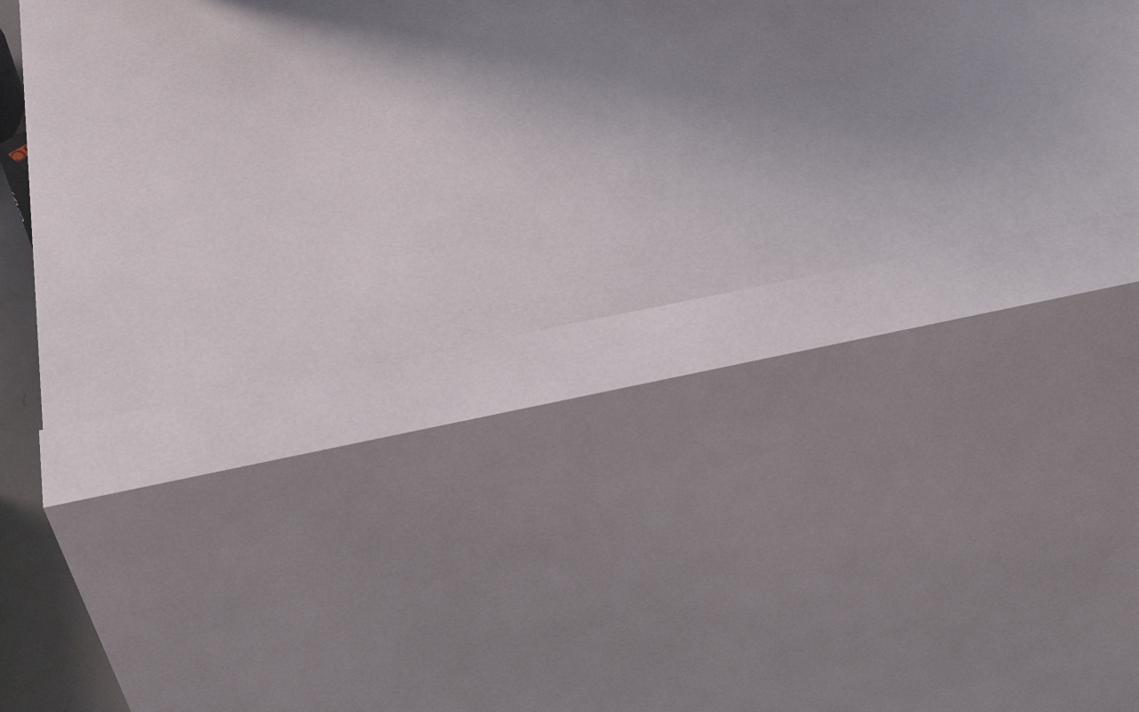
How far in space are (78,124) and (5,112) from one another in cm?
44.9

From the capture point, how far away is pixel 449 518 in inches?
11.10

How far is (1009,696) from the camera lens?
0.383 metres

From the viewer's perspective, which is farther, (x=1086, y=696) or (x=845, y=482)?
(x=1086, y=696)

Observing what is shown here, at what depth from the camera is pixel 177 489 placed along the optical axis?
26.0cm

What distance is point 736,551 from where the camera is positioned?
311mm

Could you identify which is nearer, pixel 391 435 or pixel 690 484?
pixel 391 435

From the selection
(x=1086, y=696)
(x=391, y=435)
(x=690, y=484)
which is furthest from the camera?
(x=1086, y=696)

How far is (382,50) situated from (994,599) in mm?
166

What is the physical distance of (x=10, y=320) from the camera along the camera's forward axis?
2.207 feet

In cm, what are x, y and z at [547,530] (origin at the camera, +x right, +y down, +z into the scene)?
(-0.4, 3.0, 29.1)

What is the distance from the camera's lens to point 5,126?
2.406ft

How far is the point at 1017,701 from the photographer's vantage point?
1.265 ft

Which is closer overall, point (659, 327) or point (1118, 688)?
point (659, 327)

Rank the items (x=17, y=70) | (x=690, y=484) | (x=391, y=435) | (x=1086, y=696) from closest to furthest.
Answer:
(x=391, y=435) < (x=690, y=484) < (x=1086, y=696) < (x=17, y=70)

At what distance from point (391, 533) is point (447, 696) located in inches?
2.18

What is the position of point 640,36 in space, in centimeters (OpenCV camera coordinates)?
(1.4, -6.2, 32.8)

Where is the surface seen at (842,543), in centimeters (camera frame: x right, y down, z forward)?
(5.1, 3.5, 31.8)

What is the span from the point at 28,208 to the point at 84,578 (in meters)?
0.373

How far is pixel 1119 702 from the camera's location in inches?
15.72

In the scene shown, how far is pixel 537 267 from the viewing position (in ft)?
0.941

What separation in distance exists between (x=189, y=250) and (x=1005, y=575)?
0.568ft

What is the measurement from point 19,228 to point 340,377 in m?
0.481
